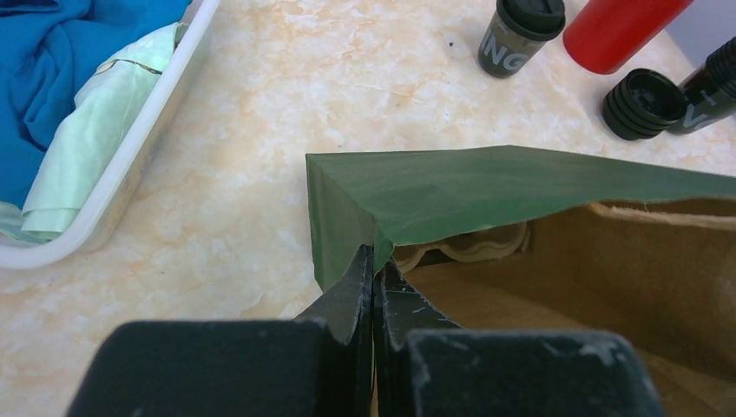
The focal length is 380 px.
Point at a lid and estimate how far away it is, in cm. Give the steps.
Location: (532, 17)
Opposite edges: (503, 20), (564, 20)
Apparent size = 564 − 503 = 61 px
Physical size ≈ 7.3 cm
Depth = focal length × physical size ÷ apparent size = 380 × 7.3 ÷ 61 = 45.5 cm
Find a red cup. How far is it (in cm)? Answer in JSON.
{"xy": [614, 26], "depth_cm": 52.1}
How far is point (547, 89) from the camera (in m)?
0.55
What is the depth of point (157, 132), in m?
0.36
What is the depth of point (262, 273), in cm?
36.8
